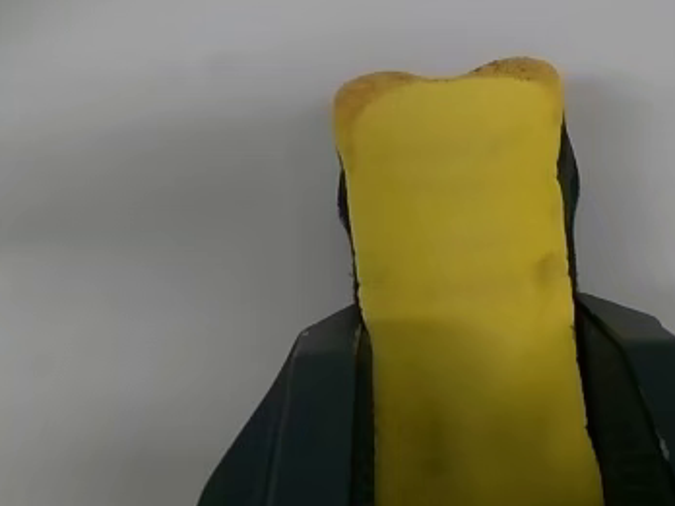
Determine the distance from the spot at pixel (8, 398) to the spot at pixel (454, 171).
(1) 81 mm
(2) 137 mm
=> 1
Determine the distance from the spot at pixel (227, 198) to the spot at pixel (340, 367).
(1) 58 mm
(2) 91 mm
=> 1
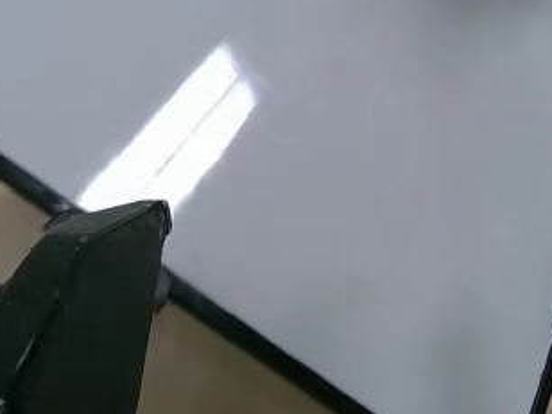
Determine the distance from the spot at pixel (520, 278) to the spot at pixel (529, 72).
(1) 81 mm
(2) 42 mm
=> 1
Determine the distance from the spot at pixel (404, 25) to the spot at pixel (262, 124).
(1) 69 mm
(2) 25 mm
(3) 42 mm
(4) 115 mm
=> 1
